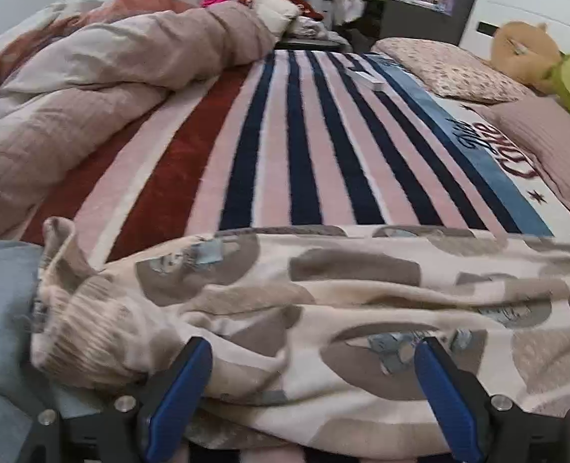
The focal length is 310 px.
| the striped blanket near <296, 162> observed depth | 40 cm |
| the surface at <441, 23> vs the bunched pink duvet near <82, 87> nearer | The bunched pink duvet near <82, 87> |
| deeper object, the surface at <179, 65> vs the surface at <505, 222> | The surface at <179, 65> |
| the surface at <192, 19> vs the surface at <256, 297> nearer | The surface at <256, 297> |
| which nearer the surface at <163, 228> or the surface at <373, 341> | The surface at <373, 341> |
| the striped blanket near <296, 162> to the surface at <256, 297> dist | 23 cm |
